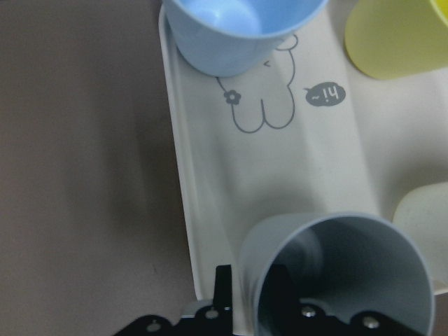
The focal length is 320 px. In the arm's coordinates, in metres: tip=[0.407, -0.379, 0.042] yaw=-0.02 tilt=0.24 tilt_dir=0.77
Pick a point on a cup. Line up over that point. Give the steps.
Cup: pixel (222, 38)
Spot straight below the gripper: (251, 285)
Gap right in the image ≈ -0.019 m
Gap up in the image ≈ 0.106 m
Image right, in the arm's axes = (cos(yaw), sin(yaw)) = (cos(-0.02), sin(-0.02)) = (1.000, -0.020)
Image up, in the arm's axes = (-sin(yaw), cos(yaw)) = (0.020, 1.000)
Move = gap right × image right + gap up × image up = -0.019 × (1.000, -0.020) + 0.106 × (0.020, 1.000) = (-0.017, 0.106) m
Goal = tip + move = (0.407, -0.379) + (-0.017, 0.106) = (0.390, -0.273) m
Distance to move = √((-0.017)² + 0.106²) = 0.107 m
Already lined up (within 0.02 m)? 0.107 ≥ 0.02, so no
